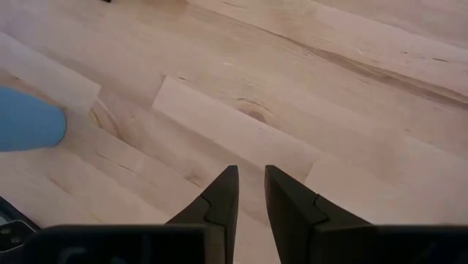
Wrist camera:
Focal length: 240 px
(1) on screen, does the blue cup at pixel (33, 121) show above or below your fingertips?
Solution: Above
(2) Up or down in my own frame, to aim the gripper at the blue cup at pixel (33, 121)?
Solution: Down
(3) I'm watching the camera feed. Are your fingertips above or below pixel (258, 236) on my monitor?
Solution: Above
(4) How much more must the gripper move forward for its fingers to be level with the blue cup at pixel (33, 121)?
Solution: Approx. 15.4 centimetres
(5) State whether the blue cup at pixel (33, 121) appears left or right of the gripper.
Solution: Left
